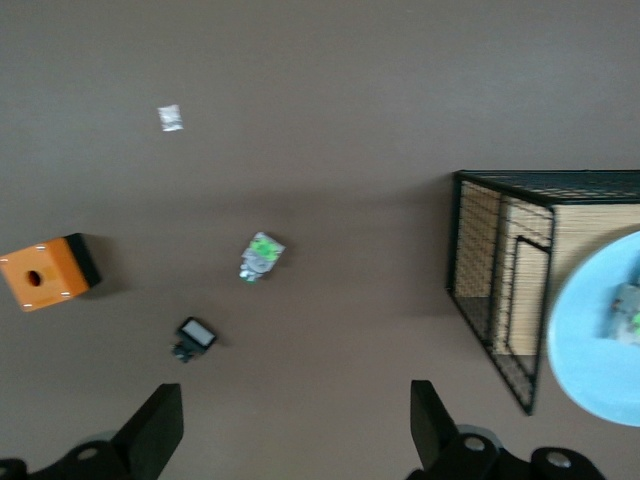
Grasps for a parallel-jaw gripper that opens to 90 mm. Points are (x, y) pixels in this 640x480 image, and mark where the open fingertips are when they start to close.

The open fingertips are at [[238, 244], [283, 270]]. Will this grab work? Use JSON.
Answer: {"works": true}

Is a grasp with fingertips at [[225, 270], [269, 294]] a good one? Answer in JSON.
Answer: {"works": false, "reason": "slips"}

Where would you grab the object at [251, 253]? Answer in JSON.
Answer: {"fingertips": [[243, 244], [278, 269]]}

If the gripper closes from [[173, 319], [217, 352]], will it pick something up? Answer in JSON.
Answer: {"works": true}

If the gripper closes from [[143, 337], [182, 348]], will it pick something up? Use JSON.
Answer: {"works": false, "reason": "finger_hits_object"}

